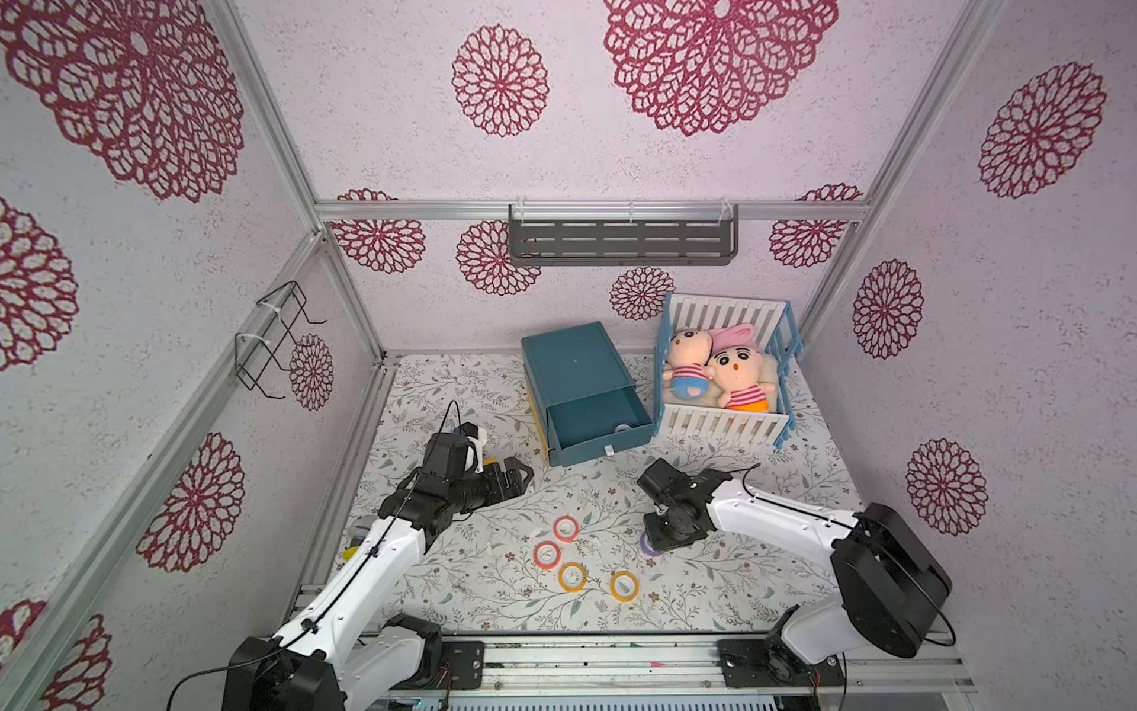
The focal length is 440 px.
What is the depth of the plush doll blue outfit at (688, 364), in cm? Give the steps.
Edge pixels: (685, 399), (691, 329)
Real span: about 17.1 cm
Span in the image = sqrt((691 - 685)^2 + (399 - 329)^2) = 70 px
Depth = focal length * real span / span in the image = 440 * 17.1 / 70 = 107.5 cm
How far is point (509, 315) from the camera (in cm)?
119.0
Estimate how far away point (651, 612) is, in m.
0.815
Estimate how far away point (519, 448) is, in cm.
104.1
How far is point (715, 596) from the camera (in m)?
0.833
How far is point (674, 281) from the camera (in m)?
1.130
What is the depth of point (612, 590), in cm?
83.5
